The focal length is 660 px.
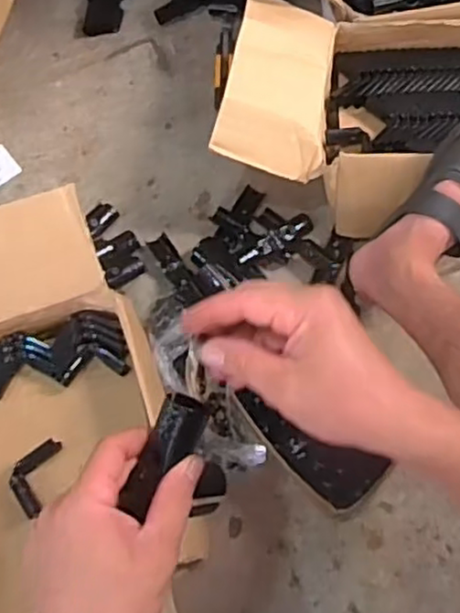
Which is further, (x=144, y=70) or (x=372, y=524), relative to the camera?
(x=144, y=70)

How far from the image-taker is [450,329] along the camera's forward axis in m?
0.70

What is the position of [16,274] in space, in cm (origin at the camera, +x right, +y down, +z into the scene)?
(-25.8, -4.5, 82.4)

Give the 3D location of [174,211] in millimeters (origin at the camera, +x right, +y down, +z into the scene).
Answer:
(-81, -144, 974)

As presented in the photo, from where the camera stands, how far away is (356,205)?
884 mm

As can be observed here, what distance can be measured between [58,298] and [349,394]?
20.18 inches

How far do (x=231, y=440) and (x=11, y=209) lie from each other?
39.5 cm

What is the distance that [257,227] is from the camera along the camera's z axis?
0.95m

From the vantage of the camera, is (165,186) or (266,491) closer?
(266,491)

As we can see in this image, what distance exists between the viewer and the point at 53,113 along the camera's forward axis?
105.7 centimetres

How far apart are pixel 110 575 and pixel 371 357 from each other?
7.70 inches

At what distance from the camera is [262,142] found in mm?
838

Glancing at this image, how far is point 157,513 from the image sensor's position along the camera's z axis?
17.82 inches

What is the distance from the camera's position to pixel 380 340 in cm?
90.6

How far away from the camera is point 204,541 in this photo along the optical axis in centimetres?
86.3

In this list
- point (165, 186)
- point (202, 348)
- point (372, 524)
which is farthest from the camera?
point (165, 186)

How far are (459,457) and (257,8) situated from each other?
2.238 feet

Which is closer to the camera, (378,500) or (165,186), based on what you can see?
(378,500)

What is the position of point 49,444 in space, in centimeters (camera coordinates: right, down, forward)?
(-20.9, 15.3, 83.0)

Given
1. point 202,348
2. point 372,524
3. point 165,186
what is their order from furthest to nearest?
1. point 165,186
2. point 372,524
3. point 202,348

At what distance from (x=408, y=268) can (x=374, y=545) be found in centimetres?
33.2

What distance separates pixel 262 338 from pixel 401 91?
2.006ft

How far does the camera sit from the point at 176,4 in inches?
41.72
